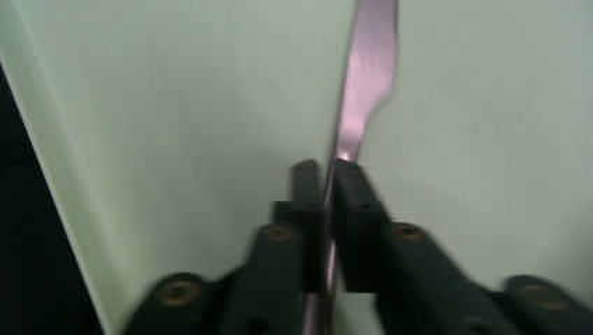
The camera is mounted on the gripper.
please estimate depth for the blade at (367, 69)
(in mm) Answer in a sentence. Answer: Along the camera's viewing axis, the blade at (367, 69) is 137 millimetres out.
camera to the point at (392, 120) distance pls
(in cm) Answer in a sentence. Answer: The distance between the lens and the point at (392, 120) is 13.3 centimetres.
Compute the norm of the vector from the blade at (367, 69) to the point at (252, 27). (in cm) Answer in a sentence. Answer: The straight-line distance between the blade at (367, 69) and the point at (252, 27) is 6.0 centimetres.
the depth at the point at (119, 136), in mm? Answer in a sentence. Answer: The range from the camera to the point at (119, 136) is 151 millimetres.
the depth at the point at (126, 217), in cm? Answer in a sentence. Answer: In camera coordinates, the point at (126, 217) has a depth of 14.5 centimetres.
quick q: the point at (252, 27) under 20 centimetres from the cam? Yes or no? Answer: yes
